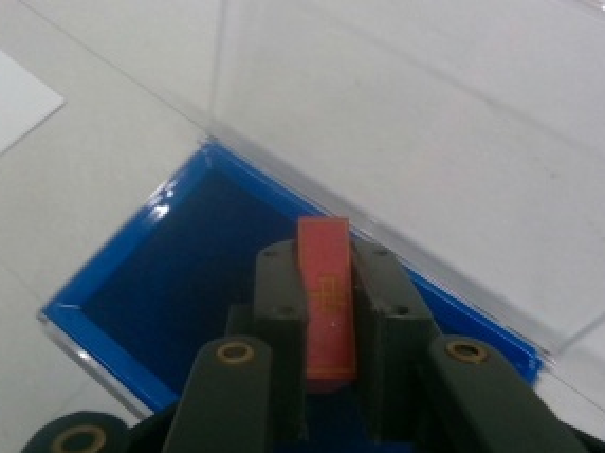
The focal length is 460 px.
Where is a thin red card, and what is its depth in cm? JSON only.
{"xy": [331, 297], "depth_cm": 9.5}
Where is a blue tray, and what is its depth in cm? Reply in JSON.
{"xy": [182, 263], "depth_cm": 15.0}
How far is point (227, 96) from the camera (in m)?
0.197
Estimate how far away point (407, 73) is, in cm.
19.9
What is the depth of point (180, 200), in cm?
15.9
